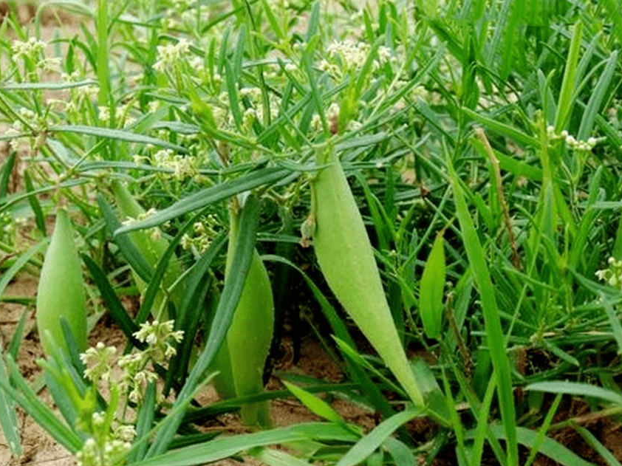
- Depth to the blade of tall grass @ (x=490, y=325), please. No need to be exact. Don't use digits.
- four hundred twenty millimetres
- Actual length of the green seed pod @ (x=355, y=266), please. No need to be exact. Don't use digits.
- sixty-two millimetres
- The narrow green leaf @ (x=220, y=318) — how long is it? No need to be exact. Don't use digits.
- sixty-one millimetres
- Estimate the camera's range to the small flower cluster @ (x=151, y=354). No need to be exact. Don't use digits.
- four hundred sixty millimetres
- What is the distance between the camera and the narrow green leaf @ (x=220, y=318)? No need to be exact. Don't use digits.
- four hundred forty-six millimetres
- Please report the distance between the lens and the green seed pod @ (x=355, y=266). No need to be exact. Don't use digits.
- four hundred thirty-seven millimetres
